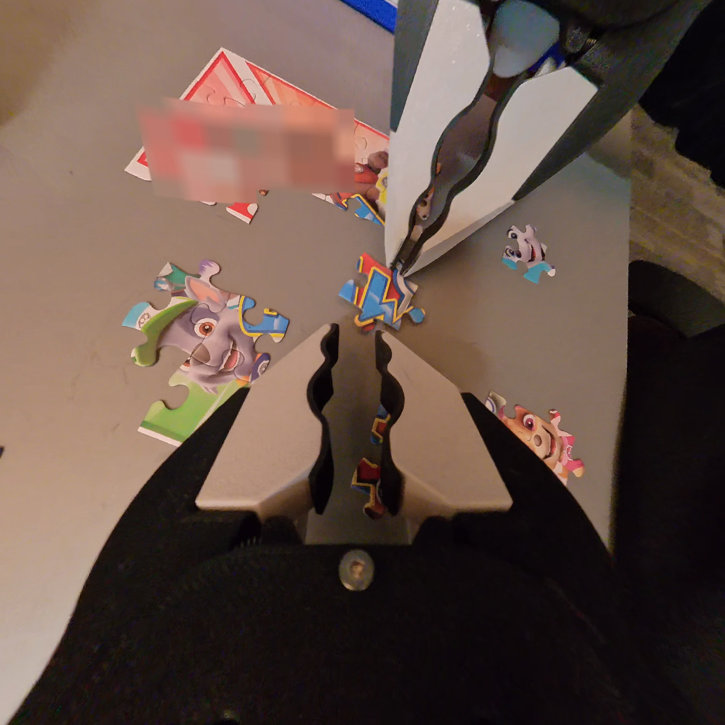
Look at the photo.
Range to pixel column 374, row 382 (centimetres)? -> I'd estimate 16.9 cm.
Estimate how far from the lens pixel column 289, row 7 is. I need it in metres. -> Around 0.228 m.
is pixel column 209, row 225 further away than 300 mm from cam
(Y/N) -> N
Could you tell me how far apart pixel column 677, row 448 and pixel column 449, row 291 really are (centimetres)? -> Roughly 16.8 cm.
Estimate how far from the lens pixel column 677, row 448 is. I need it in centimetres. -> 18.5 cm from the camera.
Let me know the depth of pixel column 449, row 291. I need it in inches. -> It's 7.9 in away.
